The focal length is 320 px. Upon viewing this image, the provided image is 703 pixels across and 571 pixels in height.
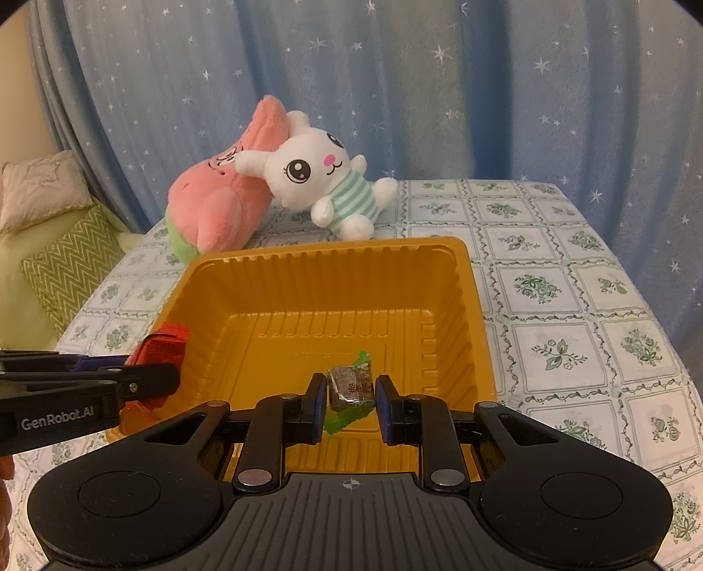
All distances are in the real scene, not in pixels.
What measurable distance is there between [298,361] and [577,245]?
367mm

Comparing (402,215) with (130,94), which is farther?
(130,94)

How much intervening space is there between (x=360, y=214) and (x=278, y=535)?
376mm

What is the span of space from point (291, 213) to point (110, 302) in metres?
0.329

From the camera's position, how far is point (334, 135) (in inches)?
24.37

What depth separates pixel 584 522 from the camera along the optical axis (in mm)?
36

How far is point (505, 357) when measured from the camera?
25.9 centimetres

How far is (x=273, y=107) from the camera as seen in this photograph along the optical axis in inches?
13.79

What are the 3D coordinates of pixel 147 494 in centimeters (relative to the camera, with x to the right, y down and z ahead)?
(-3.8, 3.5, 4.5)

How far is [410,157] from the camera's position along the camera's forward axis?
1.828 ft

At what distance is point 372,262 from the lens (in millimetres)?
286

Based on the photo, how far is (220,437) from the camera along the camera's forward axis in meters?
0.078

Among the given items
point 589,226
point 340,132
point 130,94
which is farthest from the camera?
point 130,94

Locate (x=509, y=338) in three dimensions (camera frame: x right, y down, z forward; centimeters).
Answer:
(14.3, 3.2, 27.2)

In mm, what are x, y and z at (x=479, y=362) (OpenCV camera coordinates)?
(79, 36, 190)

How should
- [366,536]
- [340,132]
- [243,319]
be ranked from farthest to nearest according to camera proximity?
[340,132] → [243,319] → [366,536]

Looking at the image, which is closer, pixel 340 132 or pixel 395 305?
pixel 395 305

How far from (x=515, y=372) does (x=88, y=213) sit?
1.369m

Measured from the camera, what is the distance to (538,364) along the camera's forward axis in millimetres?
248

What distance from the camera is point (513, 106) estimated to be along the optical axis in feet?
1.515

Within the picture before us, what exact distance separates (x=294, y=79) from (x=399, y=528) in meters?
0.713

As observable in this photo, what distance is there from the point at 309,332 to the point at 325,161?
20.1 centimetres

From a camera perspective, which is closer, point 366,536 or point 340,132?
point 366,536
